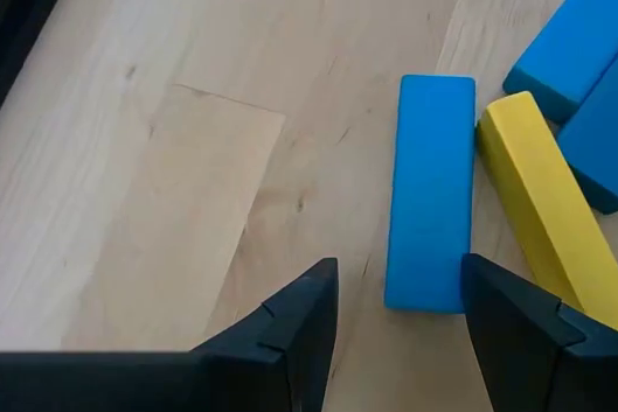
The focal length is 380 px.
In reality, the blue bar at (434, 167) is 0.023 m wide.
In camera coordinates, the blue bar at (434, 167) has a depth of 0.115 m.
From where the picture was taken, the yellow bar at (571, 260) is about 0.100 m away.
